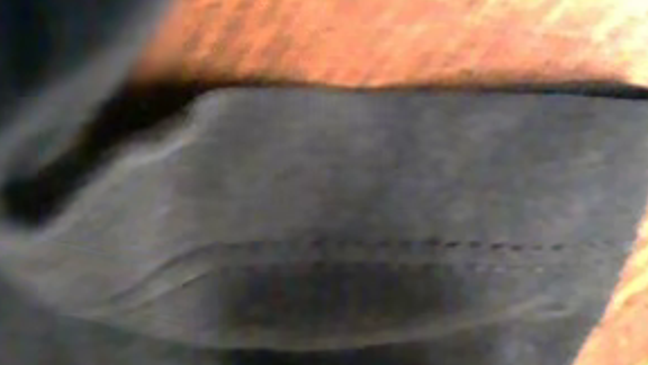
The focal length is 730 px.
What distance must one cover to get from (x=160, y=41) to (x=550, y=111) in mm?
51

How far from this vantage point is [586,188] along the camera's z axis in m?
0.10

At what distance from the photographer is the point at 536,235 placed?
0.10m

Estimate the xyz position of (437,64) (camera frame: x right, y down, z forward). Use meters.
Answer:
(0.015, -0.015, 0.097)

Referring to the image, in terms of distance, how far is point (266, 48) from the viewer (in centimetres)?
9.5

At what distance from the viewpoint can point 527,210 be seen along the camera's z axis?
0.10 m

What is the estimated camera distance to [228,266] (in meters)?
0.10

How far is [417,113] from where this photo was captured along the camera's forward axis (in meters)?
0.10

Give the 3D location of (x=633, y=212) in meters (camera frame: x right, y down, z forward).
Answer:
(0.042, 0.004, 0.098)

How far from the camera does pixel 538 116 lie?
0.09 m

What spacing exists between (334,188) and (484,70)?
0.083 feet

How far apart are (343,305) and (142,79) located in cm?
4.1

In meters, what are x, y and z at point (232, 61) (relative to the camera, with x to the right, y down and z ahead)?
(-0.012, -0.016, 0.096)

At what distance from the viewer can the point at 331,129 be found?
96 millimetres

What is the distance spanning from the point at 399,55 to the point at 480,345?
0.05m

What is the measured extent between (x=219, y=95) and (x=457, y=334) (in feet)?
0.17

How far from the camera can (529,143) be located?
0.09 m
